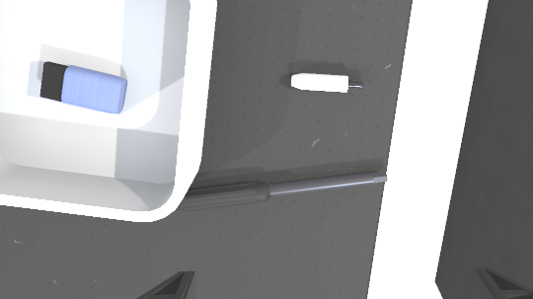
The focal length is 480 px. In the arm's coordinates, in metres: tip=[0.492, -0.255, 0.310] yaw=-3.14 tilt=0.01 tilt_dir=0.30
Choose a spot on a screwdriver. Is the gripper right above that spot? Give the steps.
Screwdriver: at (266, 190)
Where the gripper would land: (312, 99)
Gap right in the picture ≈ -0.031 m
Gap up in the picture ≈ -0.063 m
Picture right, in the arm's axes = (cos(yaw), sin(yaw)) = (cos(-3.14), sin(-3.14)) = (-1.000, -0.002)
Picture up, in the arm's axes = (-sin(yaw), cos(yaw)) = (0.002, -1.000)
Move = gap right × picture right + gap up × picture up = -0.031 × (-1.000, -0.002) + (-0.063) × (0.002, -1.000) = (0.031, 0.063) m
New position = tip + move = (0.492, -0.255) + (0.031, 0.063) = (0.523, -0.192) m
Length of the move = √(0.031² + 0.063²) = 0.070 m
Lined up (within 0.02 m)? 0.070 ≥ 0.02, so no
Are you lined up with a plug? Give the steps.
Plug: at (324, 82)
Where the gripper would land: (312, 99)
Gap right in the picture ≈ 0.008 m
Gap up in the picture ≈ 0.015 m
Picture right, in the arm's axes = (cos(yaw), sin(yaw)) = (cos(-3.14), sin(-3.14)) = (-1.000, -0.002)
Picture up, in the arm's axes = (-sin(yaw), cos(yaw)) = (0.002, -1.000)
Move = gap right × picture right + gap up × picture up = 0.008 × (-1.000, -0.002) + 0.015 × (0.002, -1.000) = (-0.008, -0.015) m
New position = tip + move = (0.492, -0.255) + (-0.008, -0.015) = (0.484, -0.270) m
Length of the move = √((-0.008)² + (-0.015)²) = 0.017 m
Lined up (within 0.02 m)? 0.017 < 0.02, so yes
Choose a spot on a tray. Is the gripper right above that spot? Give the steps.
Tray: at (83, 28)
Where the gripper would land: (312, 99)
Gap right in the picture ≈ -0.153 m
Gap up in the picture ≈ 0.050 m
Picture right, in the arm's axes = (cos(yaw), sin(yaw)) = (cos(-3.14), sin(-3.14)) = (-1.000, -0.002)
Picture up, in the arm's axes = (-sin(yaw), cos(yaw)) = (0.002, -1.000)
Move = gap right × picture right + gap up × picture up = -0.153 × (-1.000, -0.002) + 0.050 × (0.002, -1.000) = (0.153, -0.050) m
New position = tip + move = (0.492, -0.255) + (0.153, -0.050) = (0.645, -0.305) m
Length of the move = √(0.153² + (-0.050)²) = 0.161 m
Lined up (within 0.02 m)? 0.161 ≥ 0.02, so no
